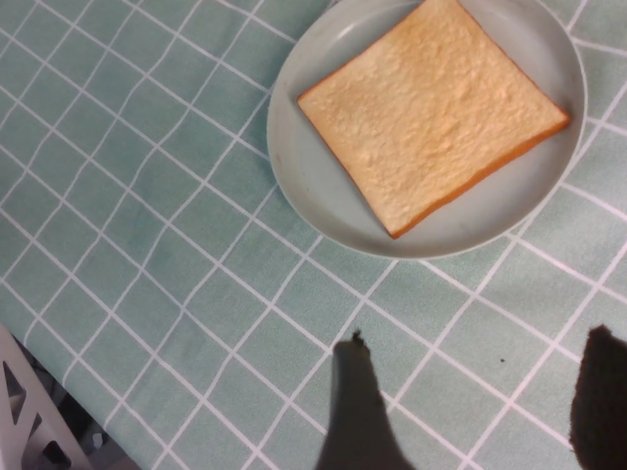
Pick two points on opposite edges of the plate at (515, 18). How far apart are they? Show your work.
True size ≈ 18.8 cm
Edge pixels: (268, 117), (585, 117)
Size in pixels = 585 − 268 = 317 px
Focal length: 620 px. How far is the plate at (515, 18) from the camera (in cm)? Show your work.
Depth = focal length × true size / size in pixels = 620 × 18.8 / 317 = 36.8 cm
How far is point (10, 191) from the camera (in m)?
0.524
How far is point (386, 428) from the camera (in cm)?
8.7
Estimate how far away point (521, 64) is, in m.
0.376
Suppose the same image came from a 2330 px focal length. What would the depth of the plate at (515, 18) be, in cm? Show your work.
Depth = focal length × true size / size in pixels = 2330 × 18.8 / 317 = 138.2 cm
